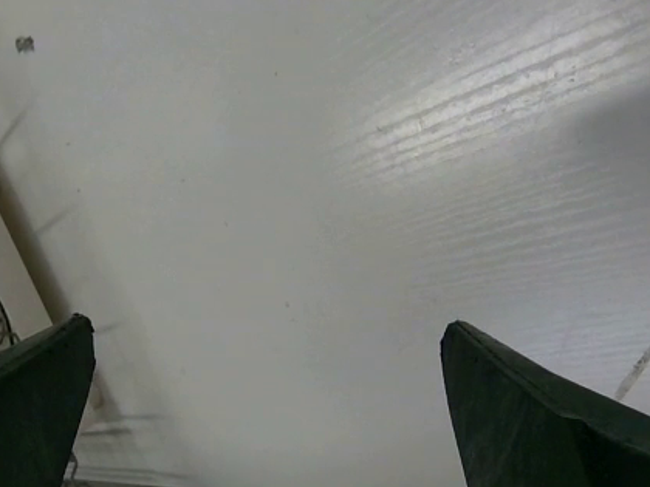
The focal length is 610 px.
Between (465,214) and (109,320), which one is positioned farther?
(109,320)

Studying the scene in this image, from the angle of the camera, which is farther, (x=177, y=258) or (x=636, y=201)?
(x=177, y=258)

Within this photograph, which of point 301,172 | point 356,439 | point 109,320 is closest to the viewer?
point 301,172

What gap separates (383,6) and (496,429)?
0.199 metres

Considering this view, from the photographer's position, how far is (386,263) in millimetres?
304

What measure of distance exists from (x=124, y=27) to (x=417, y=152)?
0.211 m

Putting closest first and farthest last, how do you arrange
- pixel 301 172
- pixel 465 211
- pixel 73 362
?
1. pixel 73 362
2. pixel 465 211
3. pixel 301 172

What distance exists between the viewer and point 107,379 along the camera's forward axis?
0.553m

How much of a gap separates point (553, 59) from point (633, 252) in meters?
0.077

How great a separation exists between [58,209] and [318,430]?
11.52 inches

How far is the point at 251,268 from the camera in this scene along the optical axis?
369 mm

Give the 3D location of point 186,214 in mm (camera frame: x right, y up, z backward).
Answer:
(-90, 19, -392)

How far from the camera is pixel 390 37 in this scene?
261 mm

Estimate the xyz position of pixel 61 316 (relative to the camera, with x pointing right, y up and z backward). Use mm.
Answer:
(-256, -71, -573)

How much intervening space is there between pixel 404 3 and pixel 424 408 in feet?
0.651

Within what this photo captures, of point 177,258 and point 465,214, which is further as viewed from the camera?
point 177,258

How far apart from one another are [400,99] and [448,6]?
0.043 metres

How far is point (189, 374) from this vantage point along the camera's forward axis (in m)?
0.459

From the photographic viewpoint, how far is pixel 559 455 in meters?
0.086

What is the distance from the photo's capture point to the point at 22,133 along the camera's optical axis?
497mm

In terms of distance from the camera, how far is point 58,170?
48.1cm

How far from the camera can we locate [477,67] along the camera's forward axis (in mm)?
243

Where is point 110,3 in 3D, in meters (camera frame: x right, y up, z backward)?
(-0.133, 0.148, -0.369)
